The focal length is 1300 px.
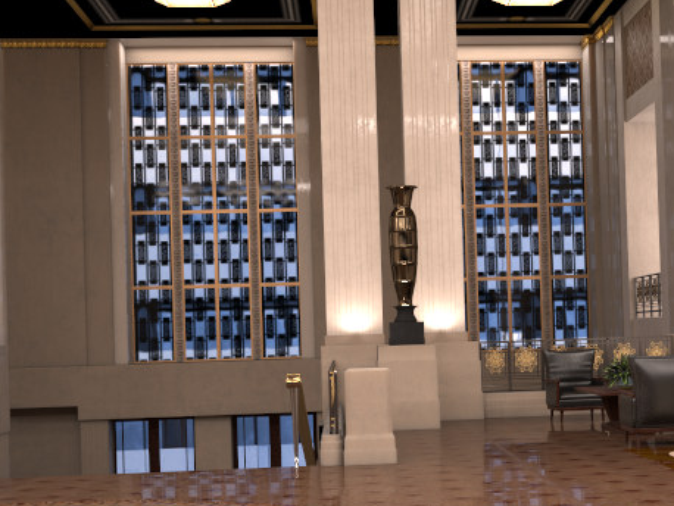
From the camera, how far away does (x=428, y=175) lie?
16352mm

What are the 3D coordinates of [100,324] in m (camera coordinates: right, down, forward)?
(-4.05, 1.25, 22.99)

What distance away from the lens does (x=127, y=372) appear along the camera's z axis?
22569 mm

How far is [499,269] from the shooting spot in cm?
2362

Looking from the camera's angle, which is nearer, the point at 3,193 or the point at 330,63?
the point at 330,63

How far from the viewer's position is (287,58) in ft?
78.3

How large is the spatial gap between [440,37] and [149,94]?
873cm

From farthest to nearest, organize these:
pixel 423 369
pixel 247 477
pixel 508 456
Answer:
pixel 423 369, pixel 508 456, pixel 247 477

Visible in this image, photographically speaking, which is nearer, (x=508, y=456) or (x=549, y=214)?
(x=508, y=456)

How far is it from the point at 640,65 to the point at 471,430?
846 centimetres

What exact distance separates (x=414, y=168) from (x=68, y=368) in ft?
29.0

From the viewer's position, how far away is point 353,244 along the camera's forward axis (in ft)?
53.5

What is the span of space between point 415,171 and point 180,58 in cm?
875

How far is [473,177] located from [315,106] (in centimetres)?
313

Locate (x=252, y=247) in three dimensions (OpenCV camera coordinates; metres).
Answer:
(-1.50, -0.08, 23.66)

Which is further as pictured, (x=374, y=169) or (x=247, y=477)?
(x=374, y=169)

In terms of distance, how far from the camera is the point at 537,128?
78.0 ft

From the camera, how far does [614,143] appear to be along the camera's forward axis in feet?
71.7

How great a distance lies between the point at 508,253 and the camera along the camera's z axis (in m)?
23.6

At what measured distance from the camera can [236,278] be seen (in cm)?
2365

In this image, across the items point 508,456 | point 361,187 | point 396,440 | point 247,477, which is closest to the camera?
point 247,477

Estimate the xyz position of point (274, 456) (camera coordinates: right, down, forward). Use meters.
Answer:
(-1.09, 3.58, 22.91)

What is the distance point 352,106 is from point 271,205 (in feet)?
24.6
